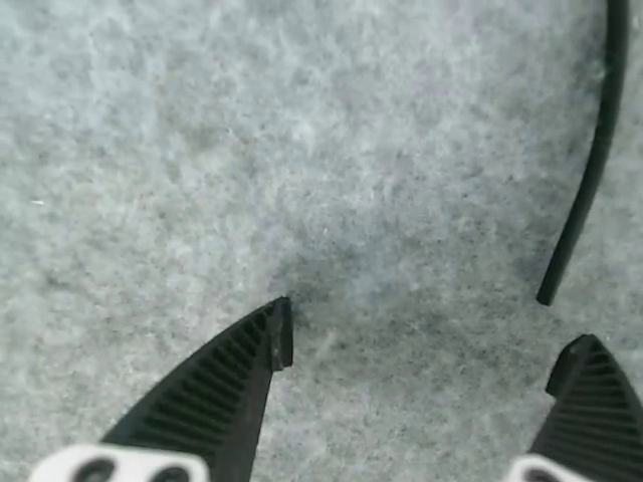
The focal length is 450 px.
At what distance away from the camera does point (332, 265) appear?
12.1 cm

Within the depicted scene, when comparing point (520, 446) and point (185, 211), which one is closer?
point (185, 211)

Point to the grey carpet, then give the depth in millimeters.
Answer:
(202, 152), 112 millimeters

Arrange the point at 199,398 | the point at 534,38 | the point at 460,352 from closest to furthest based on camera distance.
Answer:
1. the point at 199,398
2. the point at 534,38
3. the point at 460,352

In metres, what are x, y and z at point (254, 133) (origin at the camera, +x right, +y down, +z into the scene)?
(-0.019, -0.027, 0.112)

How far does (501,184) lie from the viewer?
4.64 inches

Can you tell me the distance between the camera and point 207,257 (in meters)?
0.12

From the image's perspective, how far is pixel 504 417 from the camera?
0.443 ft

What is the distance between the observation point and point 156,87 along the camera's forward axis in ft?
0.35

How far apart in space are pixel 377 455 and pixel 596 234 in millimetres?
88

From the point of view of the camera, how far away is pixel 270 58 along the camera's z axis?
0.11 meters

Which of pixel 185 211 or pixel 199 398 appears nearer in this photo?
pixel 199 398

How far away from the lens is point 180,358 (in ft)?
0.41

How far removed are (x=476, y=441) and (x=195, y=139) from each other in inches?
4.63

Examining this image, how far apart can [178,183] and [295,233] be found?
0.03 meters

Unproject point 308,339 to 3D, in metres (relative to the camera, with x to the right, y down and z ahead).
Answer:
(-0.006, 0.027, 0.126)

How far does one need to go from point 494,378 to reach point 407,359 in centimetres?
2.7

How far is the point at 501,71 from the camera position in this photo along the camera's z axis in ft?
0.36
